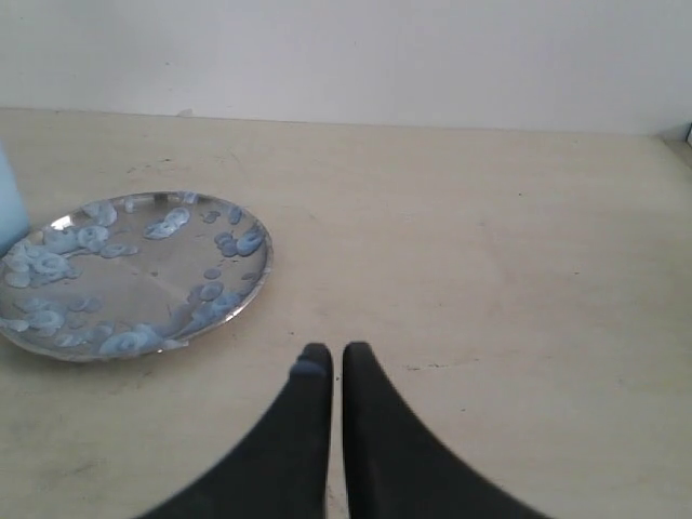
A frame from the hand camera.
Straight-line distance, point <49, 143> to the steel plate at <131, 274>?
Answer:
Roughly 11.7 inches.
which is deeper point <49, 143> or the steel plate at <131, 274>
Answer:
Point <49, 143>.
What is the distance between point <414, 172> and point <237, 36>, measured point to point?
Answer:
Roughly 10.4 inches.
